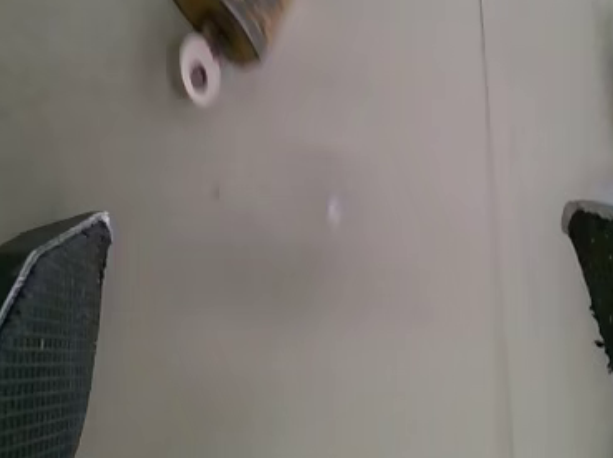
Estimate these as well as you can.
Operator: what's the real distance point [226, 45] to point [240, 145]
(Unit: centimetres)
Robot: About 2.2 centimeters
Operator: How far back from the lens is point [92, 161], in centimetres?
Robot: About 11.0 centimeters
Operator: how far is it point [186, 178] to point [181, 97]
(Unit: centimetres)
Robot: About 1.7 centimeters
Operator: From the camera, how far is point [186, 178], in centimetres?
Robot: About 12.7 centimeters
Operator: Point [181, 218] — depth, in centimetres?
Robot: About 12.4 centimeters
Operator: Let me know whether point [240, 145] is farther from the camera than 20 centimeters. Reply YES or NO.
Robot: NO
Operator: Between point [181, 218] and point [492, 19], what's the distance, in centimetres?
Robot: About 19.5 centimeters
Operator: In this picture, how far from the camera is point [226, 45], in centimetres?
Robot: About 14.0 centimeters
